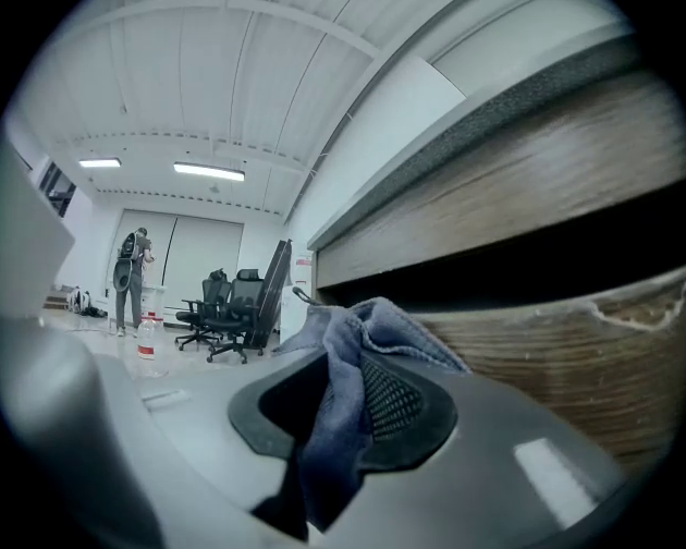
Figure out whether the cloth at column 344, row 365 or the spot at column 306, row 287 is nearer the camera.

the cloth at column 344, row 365

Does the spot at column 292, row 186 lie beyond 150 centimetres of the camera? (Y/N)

Y

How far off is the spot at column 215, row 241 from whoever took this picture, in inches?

116.7 inches

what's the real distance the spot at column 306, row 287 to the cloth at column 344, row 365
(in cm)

144.5 centimetres

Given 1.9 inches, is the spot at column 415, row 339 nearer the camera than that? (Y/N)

N

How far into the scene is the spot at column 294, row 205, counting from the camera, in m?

3.122 metres

